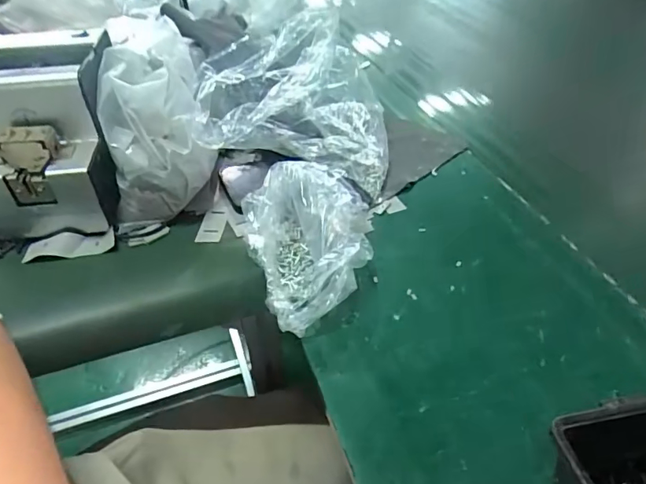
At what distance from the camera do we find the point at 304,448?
0.496 metres

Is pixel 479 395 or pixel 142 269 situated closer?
pixel 479 395

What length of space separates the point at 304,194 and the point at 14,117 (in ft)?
0.935

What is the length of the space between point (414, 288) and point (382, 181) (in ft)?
0.523

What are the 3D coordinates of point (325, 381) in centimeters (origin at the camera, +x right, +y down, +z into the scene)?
(0.2, 10.7, 37.1)

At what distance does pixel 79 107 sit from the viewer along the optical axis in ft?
1.491

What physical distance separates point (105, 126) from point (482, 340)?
403 mm

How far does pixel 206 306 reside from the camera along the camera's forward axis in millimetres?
433

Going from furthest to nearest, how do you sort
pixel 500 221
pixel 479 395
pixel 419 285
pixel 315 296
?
pixel 500 221 → pixel 419 285 → pixel 315 296 → pixel 479 395

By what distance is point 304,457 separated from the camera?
1.617 ft

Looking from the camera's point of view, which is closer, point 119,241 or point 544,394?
point 544,394

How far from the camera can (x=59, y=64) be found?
1.477 feet

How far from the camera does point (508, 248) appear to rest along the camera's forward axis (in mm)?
469

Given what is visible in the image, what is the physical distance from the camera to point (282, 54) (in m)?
0.552

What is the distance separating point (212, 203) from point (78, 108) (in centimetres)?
15.7

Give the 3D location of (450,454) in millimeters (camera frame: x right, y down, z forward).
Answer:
(86, 144, 330)

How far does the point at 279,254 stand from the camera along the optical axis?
1.519ft

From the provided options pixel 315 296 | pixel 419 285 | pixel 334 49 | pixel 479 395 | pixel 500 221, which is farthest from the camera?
pixel 334 49

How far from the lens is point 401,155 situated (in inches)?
23.24

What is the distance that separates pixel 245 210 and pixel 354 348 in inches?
6.95

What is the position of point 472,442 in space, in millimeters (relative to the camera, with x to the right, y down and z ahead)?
(103, 138, 337)

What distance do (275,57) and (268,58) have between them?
0.89 inches
